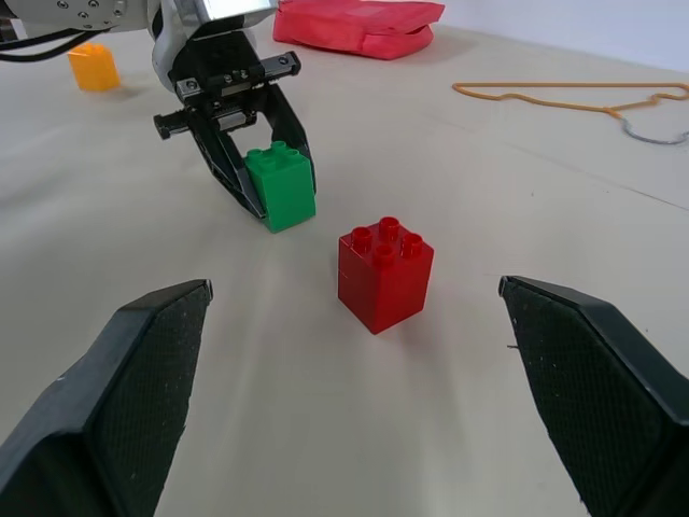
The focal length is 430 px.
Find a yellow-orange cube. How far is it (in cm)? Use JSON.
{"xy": [92, 61], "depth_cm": 43.4}
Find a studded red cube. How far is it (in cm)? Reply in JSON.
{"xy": [383, 261], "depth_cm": 17.5}
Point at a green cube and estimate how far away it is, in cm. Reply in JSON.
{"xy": [278, 169], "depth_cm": 23.8}
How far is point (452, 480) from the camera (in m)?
0.141
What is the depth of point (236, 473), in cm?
14.3
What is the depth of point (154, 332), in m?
0.072
